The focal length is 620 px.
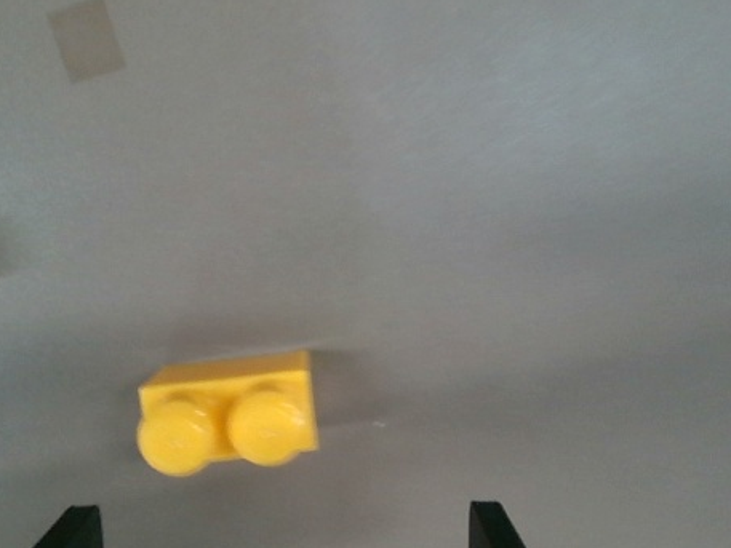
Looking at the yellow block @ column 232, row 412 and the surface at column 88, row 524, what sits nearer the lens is the surface at column 88, row 524.
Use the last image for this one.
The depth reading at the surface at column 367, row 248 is twenty-six centimetres.
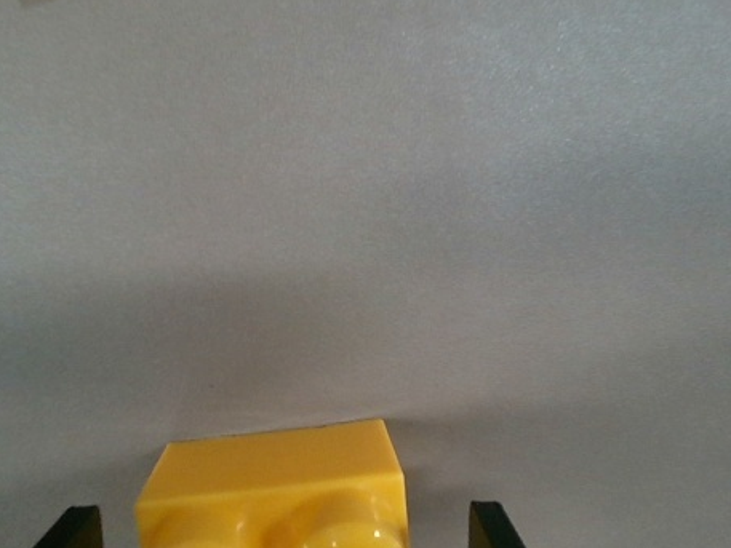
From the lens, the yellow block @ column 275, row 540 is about fourteen centimetres away.
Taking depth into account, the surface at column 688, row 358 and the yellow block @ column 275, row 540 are thirteen centimetres apart.
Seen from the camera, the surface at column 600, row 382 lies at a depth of eighteen centimetres.
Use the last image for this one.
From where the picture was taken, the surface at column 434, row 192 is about seventeen centimetres away.
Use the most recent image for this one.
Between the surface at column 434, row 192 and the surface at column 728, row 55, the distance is nine centimetres.
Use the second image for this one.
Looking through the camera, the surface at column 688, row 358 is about nineteen centimetres away.
